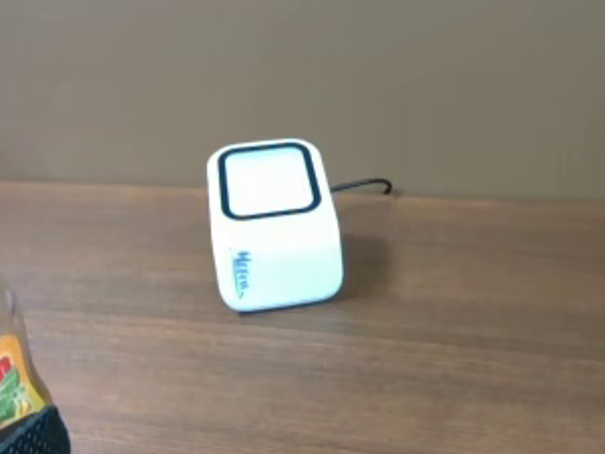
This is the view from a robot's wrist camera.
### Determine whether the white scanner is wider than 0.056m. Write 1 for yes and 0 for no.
1

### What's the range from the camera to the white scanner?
Around 0.468m

